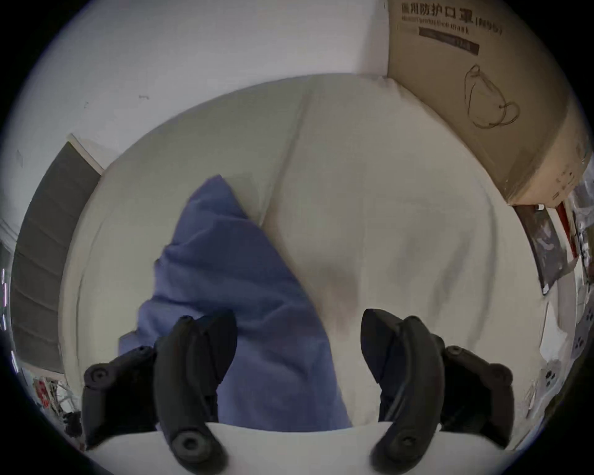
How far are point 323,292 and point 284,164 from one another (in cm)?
16.1

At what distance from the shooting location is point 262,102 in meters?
0.334

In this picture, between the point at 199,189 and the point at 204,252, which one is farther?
the point at 199,189

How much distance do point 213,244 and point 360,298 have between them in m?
0.170

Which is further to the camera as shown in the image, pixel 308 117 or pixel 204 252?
pixel 308 117

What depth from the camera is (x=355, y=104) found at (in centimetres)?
27.5

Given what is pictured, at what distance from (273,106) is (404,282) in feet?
1.308

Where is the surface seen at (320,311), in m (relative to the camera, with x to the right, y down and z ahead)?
(0.020, 0.059, 0.134)

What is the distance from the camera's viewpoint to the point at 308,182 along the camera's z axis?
0.191m

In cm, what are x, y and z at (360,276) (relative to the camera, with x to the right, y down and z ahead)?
(5.3, 3.2, 13.8)

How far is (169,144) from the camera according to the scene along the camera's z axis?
0.336m

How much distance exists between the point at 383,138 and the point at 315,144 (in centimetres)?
10.5

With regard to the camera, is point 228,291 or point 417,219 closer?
point 417,219

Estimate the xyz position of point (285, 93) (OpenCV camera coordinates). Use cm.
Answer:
(-3.0, -36.5, 34.5)

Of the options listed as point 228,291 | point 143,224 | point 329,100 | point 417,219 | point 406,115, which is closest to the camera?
point 417,219

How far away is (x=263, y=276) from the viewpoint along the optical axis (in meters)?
0.180

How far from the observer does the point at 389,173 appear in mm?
183

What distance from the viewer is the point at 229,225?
7.97 inches

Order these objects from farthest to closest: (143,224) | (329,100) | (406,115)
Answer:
(329,100), (406,115), (143,224)

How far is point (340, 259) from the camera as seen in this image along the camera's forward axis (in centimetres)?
14.7

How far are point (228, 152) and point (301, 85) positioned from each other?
1.097 ft

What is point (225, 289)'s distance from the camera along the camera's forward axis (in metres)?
0.178

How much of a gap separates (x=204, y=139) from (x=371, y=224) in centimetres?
35.0
